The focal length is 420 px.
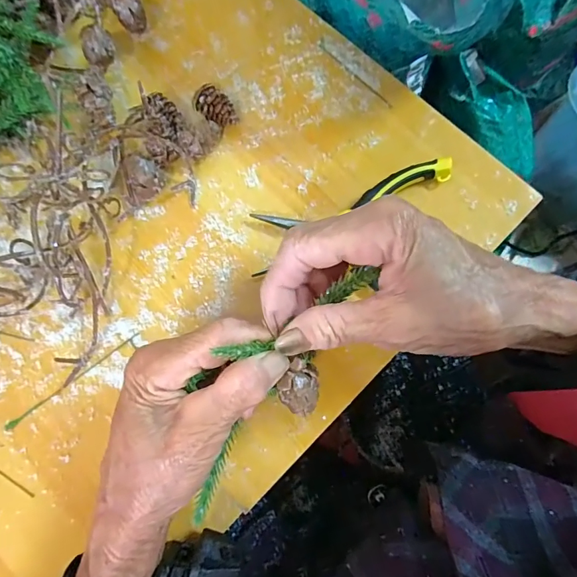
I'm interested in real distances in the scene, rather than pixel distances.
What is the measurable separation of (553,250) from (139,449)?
2.742 ft

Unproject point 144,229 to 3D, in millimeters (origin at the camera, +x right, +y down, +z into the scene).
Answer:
(-103, -42, 300)

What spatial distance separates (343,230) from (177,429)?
0.11 meters

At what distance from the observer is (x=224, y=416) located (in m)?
0.19

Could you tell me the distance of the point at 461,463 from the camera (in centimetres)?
27.2

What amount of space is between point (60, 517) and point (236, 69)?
1.100 ft

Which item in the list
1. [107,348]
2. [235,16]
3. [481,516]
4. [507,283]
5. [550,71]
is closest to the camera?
[507,283]

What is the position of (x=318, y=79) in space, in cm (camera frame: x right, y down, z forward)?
(2.3, -16.1, 32.0)

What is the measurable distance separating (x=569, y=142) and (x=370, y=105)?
1.970ft

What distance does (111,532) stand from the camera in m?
0.20

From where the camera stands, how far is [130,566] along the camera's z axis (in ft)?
0.65

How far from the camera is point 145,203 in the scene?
301mm

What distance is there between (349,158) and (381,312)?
16.5 cm

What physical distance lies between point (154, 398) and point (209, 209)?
15.3 centimetres

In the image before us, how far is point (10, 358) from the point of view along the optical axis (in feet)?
0.93

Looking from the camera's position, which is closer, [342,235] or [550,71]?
[342,235]

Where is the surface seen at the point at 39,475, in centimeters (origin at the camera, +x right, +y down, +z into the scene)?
(-16.0, 12.0, 26.8)

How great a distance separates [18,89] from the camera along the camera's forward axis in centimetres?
28.2

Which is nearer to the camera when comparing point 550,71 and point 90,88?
point 90,88

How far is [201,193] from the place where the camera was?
30.4 cm

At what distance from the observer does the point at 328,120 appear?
0.31 metres

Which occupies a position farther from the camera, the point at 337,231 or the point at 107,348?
the point at 107,348

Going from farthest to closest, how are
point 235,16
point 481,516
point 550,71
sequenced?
point 550,71
point 235,16
point 481,516
